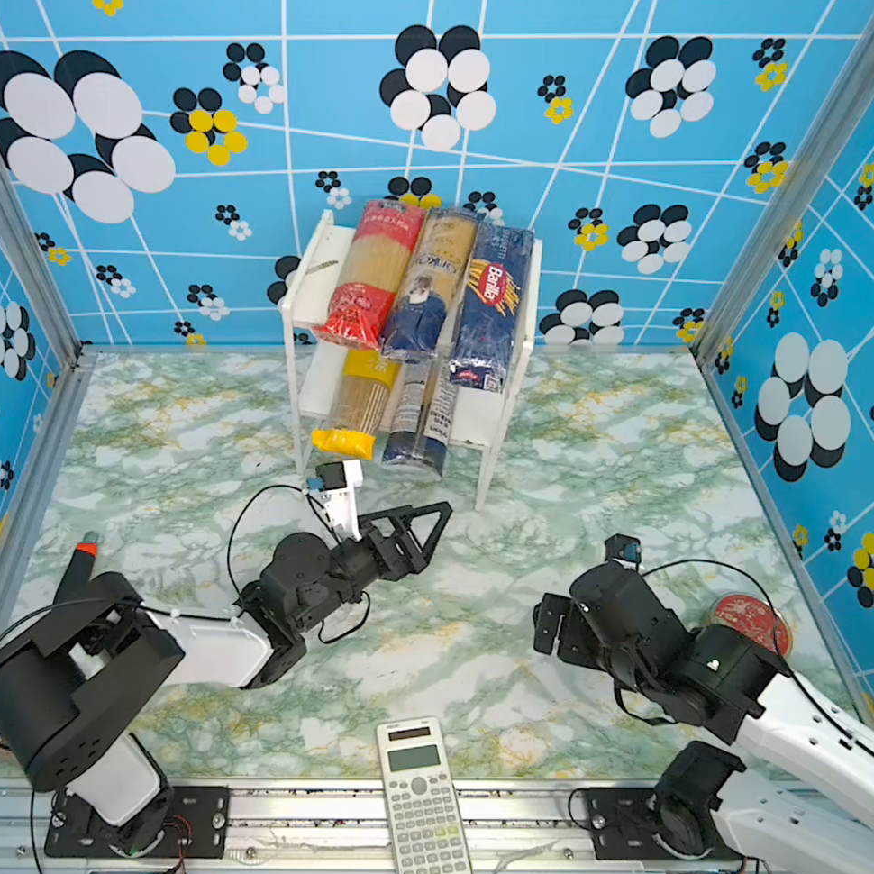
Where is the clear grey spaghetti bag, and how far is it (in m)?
(423, 416), 0.881 m
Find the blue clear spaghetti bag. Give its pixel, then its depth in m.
(421, 323), 0.738 m
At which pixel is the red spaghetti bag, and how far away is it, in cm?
(359, 312), 74.2 cm
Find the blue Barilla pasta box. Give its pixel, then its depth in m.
(499, 277), 0.784 m
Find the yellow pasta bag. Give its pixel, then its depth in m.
(370, 375), 0.930 m
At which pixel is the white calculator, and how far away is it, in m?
(422, 806), 0.749 m
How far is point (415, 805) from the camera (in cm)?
75.1
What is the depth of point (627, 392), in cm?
115.9
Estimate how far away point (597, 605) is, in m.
0.619
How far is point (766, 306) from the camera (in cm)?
109.0
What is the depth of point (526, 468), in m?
1.064
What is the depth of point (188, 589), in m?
0.935
